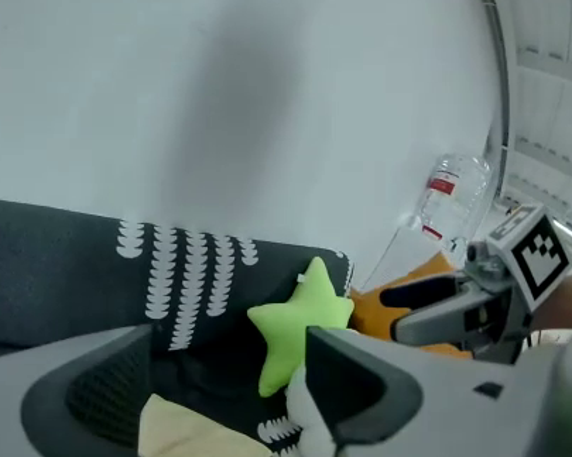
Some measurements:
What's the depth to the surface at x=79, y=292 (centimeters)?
25.0 centimeters

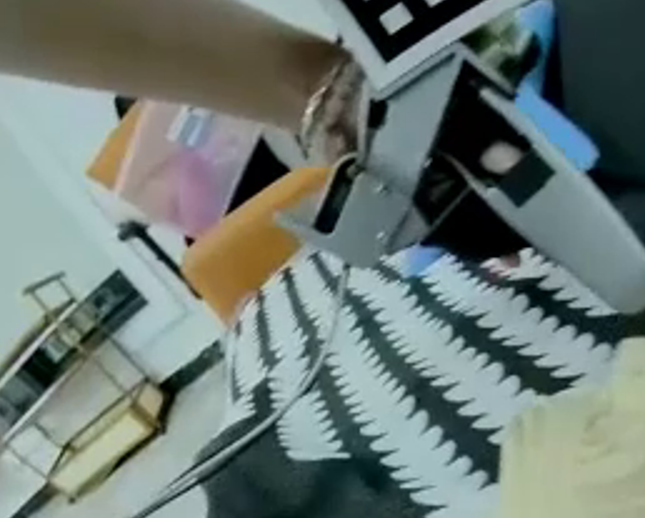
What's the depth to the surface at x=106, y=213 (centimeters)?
151.6 centimeters

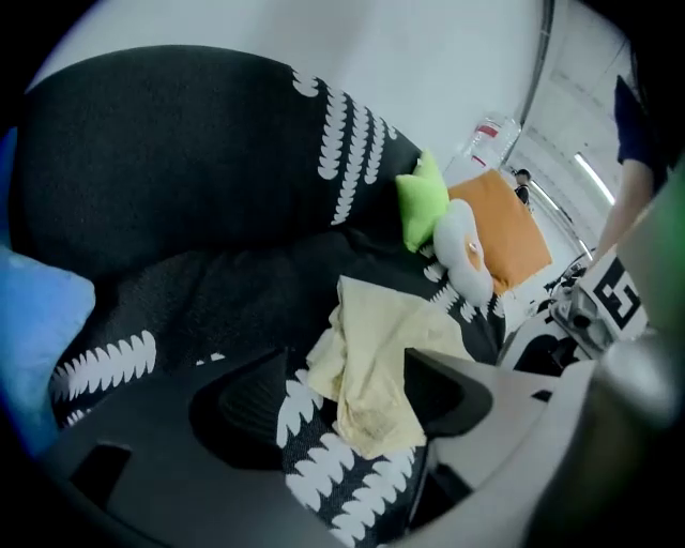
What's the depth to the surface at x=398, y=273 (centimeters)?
34.3 centimeters

